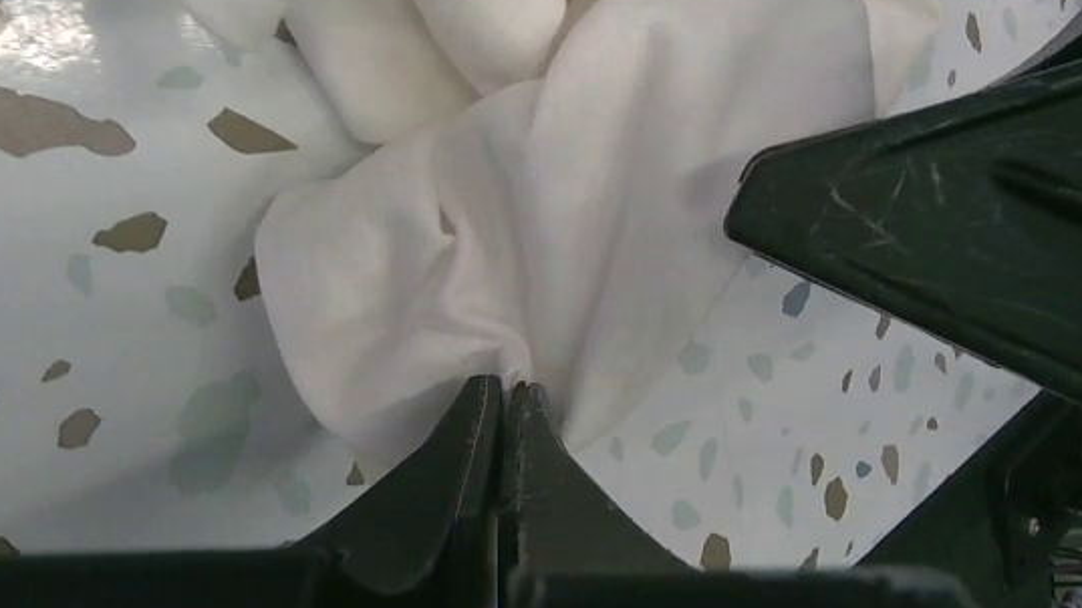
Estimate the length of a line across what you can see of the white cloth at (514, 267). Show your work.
True size ≈ 13.4 cm
Opposite edges: (305, 400), (868, 43)
Apparent size = √((868 - 305)² + (400 - 43)²) = 667 px
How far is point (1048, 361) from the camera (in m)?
0.103
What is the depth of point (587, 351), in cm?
14.3
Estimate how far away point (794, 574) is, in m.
0.033
